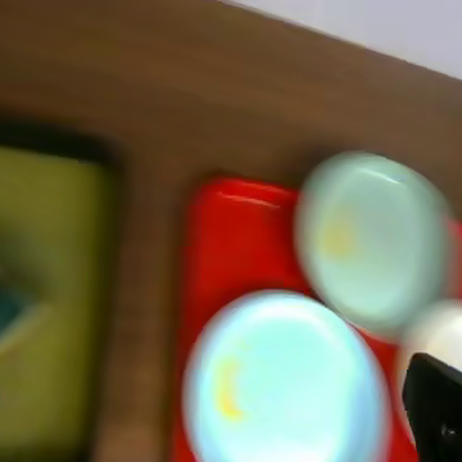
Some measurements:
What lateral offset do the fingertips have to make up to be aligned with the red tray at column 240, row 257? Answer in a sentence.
Measured sideways from the fingers, the position of the red tray is 1.4 inches right.
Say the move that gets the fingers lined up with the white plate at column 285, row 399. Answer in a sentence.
You point straight at the white plate at column 285, row 399 after moving 2.9 inches right and 9.0 inches down.
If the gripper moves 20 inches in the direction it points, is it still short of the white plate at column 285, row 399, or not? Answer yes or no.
No
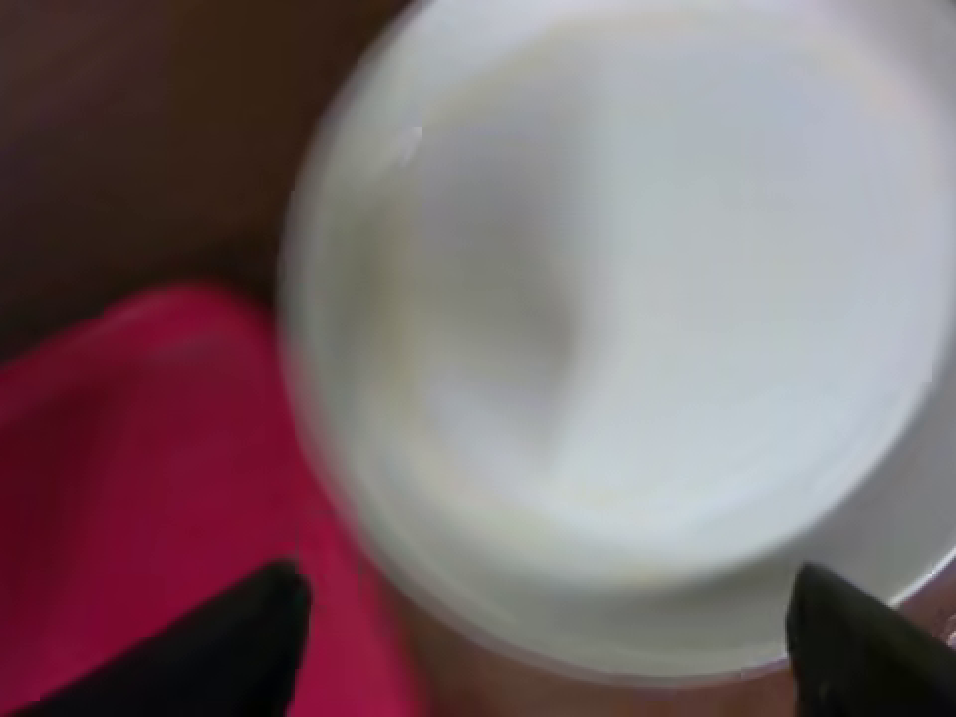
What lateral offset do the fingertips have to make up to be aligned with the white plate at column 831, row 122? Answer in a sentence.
Measured sideways from the fingers, the position of the white plate is 2.9 inches right.
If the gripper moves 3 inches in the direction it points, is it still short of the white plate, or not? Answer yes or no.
Yes
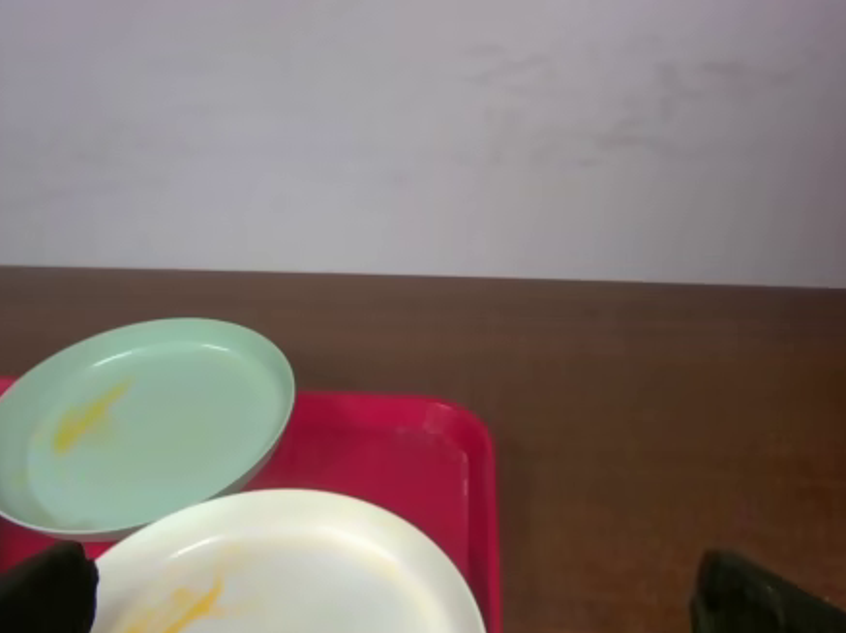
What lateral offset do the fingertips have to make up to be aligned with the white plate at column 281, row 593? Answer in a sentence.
Measured sideways from the fingers, the position of the white plate at column 281, row 593 is 2.0 inches left.
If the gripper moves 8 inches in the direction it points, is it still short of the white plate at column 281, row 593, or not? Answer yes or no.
No
